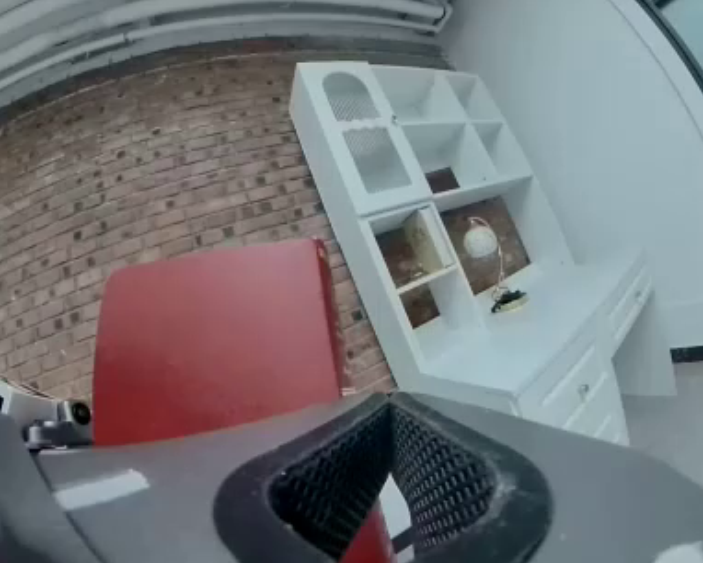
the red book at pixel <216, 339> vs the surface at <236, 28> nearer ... red book at pixel <216, 339>
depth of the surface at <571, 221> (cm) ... 126.3
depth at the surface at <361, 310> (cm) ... 108.3
